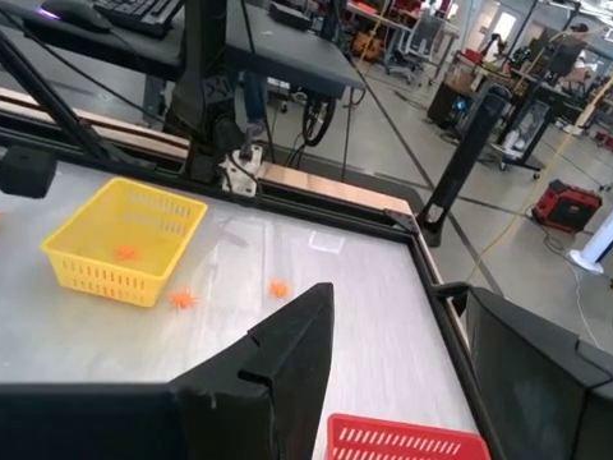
Q: Tell me whether the hand should shift up or down, as the wrist camera sees it, to point at the red basket near [363, 438].
A: down
Q: If you want to line up with the red basket near [363, 438], is it a left or a right move?
A: left
Q: If the end effector travels 0.08 m straight along where it's pointed, does it stop short of the red basket near [363, 438]? Write 1 for yes and 0 for no.
A: 1
